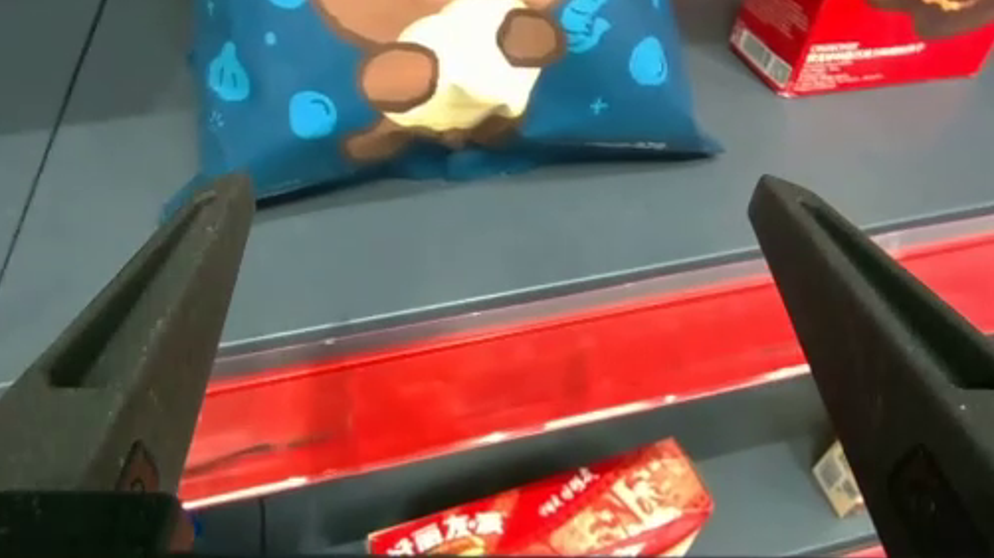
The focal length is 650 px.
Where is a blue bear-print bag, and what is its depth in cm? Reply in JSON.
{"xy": [438, 32], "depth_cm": 20.7}
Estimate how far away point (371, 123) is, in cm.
21.5
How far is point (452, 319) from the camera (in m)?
0.20
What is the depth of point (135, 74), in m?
0.32
